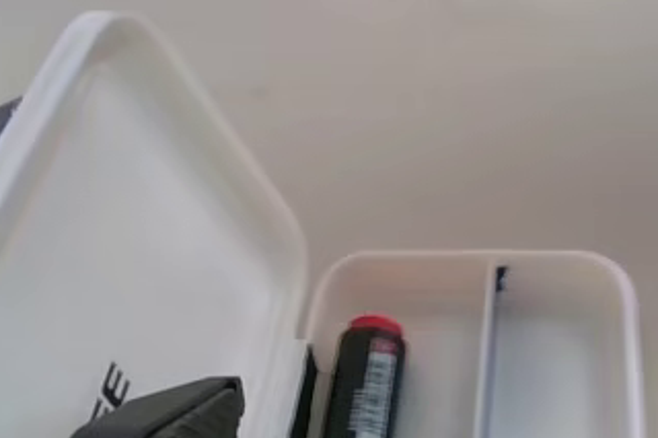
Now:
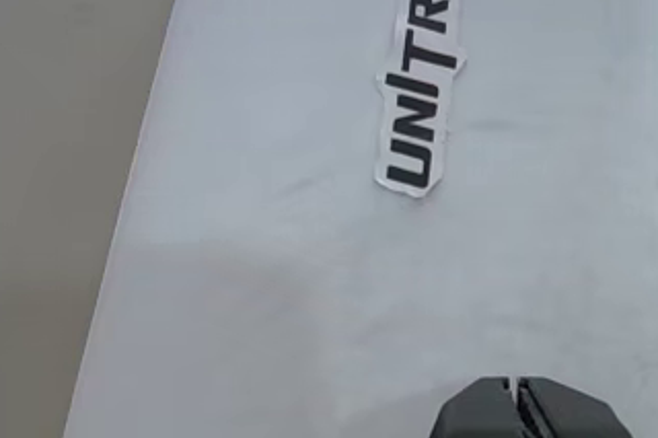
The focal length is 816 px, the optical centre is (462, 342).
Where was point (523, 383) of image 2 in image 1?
out of view
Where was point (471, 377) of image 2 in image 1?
out of view
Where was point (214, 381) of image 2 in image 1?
out of view
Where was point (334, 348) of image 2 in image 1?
out of view
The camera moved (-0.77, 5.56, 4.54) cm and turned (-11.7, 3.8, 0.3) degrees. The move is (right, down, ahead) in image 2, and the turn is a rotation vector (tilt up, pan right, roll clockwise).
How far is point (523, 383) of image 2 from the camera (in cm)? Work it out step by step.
Match in image 1: out of view, so can't triangulate
Depth by eye ≈ 9.1 cm
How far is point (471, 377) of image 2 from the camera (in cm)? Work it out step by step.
Match in image 1: out of view, so can't triangulate
Depth by eye ≈ 10.0 cm
